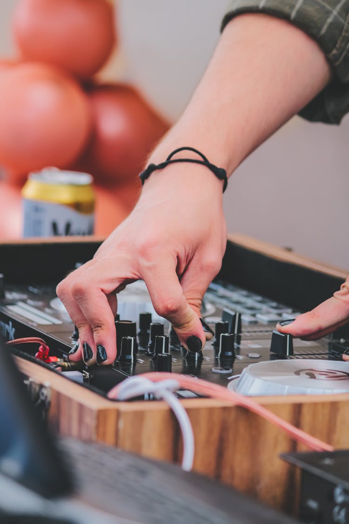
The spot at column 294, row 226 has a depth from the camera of 161.5cm.
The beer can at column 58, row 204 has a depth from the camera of 111.1cm.
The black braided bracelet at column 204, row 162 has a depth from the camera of 80.7cm.
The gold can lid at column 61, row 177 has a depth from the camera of 117.6cm.
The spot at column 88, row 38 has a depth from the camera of 154.9cm.
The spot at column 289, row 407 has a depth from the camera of 61.6cm.
